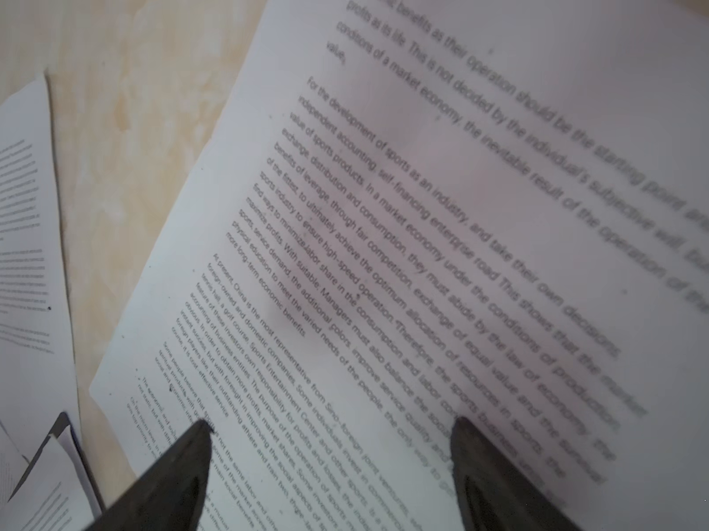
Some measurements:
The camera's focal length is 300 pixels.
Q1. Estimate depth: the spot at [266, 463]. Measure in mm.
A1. Roughly 133 millimeters from the viewpoint.

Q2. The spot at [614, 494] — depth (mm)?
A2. Looks like 85 millimeters.

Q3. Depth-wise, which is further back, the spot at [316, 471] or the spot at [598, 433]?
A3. The spot at [316, 471], by depth.

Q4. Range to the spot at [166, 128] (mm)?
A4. Its depth is about 146 millimeters.

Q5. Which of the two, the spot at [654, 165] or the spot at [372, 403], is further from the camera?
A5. The spot at [372, 403] is the more distant one.

